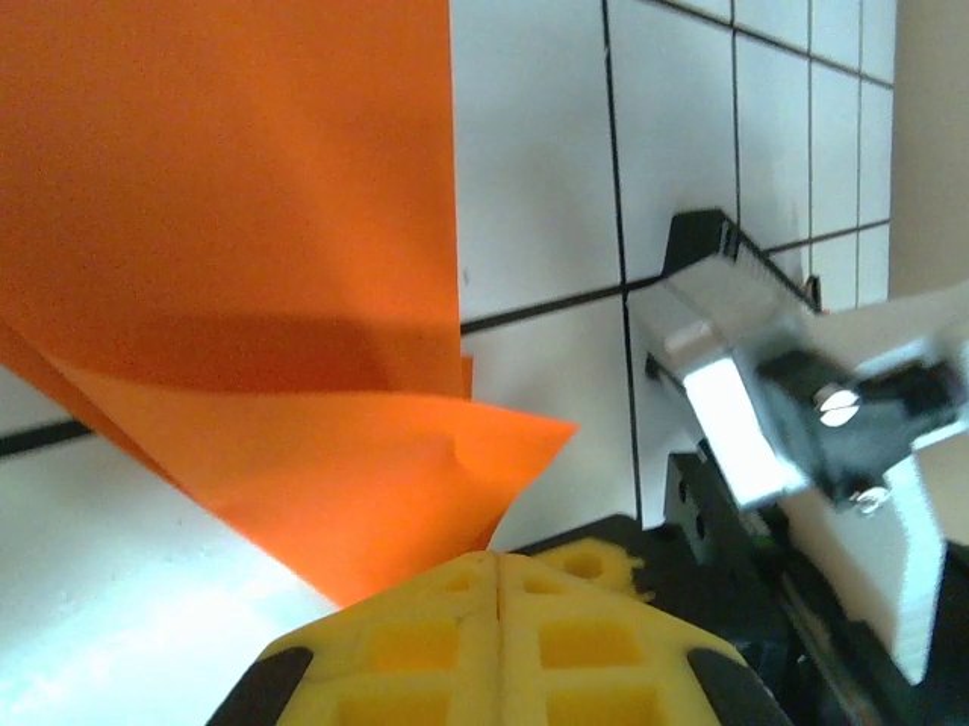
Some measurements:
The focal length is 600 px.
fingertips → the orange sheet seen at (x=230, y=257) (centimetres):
7.7
